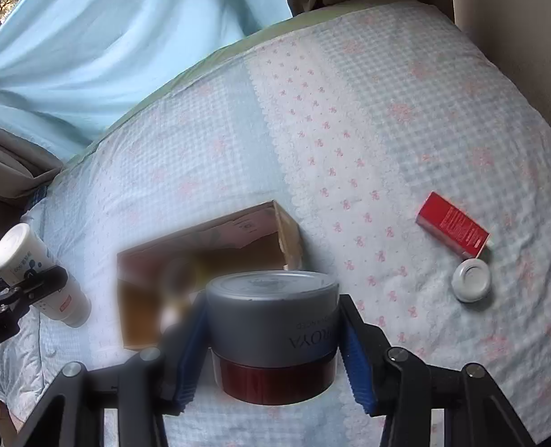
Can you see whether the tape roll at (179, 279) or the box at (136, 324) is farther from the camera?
the tape roll
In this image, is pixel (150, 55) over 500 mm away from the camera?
yes
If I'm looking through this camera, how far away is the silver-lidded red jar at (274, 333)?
78 mm
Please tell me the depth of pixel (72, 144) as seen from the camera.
1043 mm
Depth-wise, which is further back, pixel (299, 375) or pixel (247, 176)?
pixel (247, 176)
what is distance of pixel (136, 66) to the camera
798 mm
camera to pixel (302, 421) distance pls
332 mm
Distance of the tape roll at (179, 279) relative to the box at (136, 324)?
120 mm
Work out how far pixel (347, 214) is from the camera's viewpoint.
412 mm
